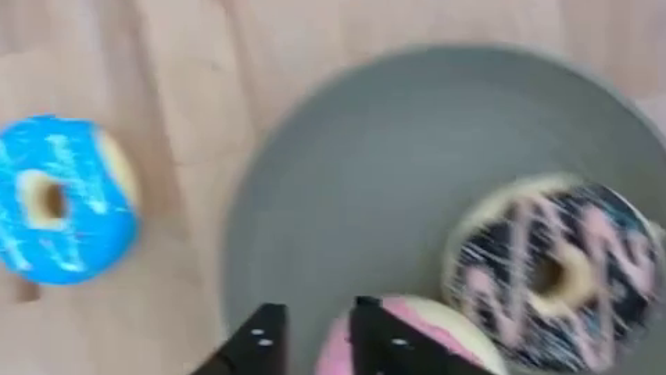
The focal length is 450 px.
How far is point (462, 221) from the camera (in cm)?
20.5
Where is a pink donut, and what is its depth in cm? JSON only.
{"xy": [440, 322], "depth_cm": 17.4}
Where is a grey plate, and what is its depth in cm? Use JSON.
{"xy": [446, 121], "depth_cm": 19.9}
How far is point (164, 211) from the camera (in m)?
0.231
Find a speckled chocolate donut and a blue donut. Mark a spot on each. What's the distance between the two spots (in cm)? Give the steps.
Speckled chocolate donut: at (554, 281), depth ≈ 17.8 cm
Blue donut: at (45, 156), depth ≈ 20.8 cm
Difference in the image plane ≈ 22.5 cm
Depth difference = 20.8 - 17.8 = 3.0 cm
Distance = sqrt(difference in the image plane^2 + depth difference^2) = sqrt(22.5^2 + 3.0^2) = 22.7 cm
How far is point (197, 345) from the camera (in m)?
0.237
